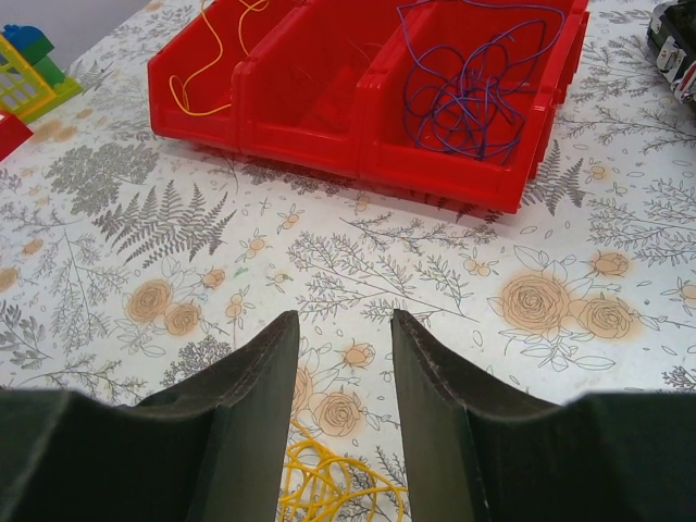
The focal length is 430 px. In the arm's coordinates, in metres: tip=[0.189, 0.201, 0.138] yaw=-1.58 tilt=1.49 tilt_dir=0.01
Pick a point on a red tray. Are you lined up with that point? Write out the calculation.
Red tray: pixel (315, 97)
Going straight down, the gripper lands at: (397, 419)
Offset right in the picture ≈ -0.059 m
Offset up in the picture ≈ 0.316 m
Picture right, in the arm's axes = (cos(yaw), sin(yaw)) = (cos(-1.58), sin(-1.58)) = (-0.009, -1.000)
Picture up, in the arm's axes = (-sin(yaw), cos(yaw)) = (1.000, -0.009)
Move = offset right × picture right + offset up × picture up = -0.059 × (-0.009, -1.000) + 0.316 × (1.000, -0.009) = (0.317, 0.056) m
Target = tip + move = (0.189, 0.201) + (0.317, 0.056) = (0.506, 0.257) m
Distance to move = √(0.317² + 0.056²) = 0.322 m
Lined up (within 0.02 m)? 0.322 ≥ 0.02, so no
